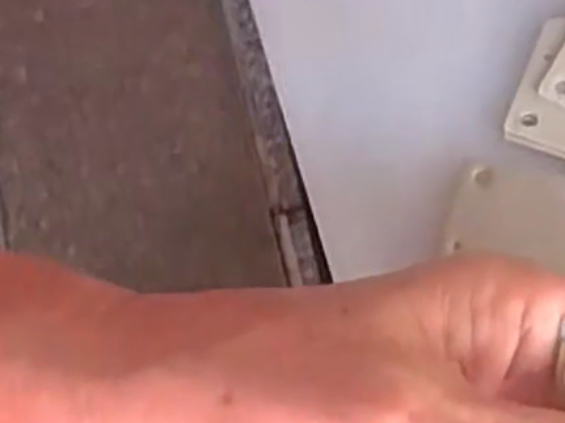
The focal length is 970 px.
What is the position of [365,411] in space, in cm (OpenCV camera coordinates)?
(1.5, 3.6, 17.3)

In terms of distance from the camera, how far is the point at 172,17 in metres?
1.306

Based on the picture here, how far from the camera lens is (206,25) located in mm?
1295

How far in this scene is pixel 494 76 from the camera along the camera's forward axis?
0.293 meters

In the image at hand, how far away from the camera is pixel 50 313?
227 millimetres

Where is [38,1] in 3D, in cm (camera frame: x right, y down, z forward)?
(-28.3, -24.9, 132.9)

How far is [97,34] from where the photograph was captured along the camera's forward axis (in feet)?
4.304

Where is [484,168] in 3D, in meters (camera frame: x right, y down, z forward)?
(0.059, -0.013, 0.282)

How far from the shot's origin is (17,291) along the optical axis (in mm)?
237

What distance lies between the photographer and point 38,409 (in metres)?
0.219

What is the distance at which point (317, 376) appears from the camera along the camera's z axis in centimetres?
18.1

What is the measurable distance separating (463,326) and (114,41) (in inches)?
45.64

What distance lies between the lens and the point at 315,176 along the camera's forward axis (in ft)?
0.962
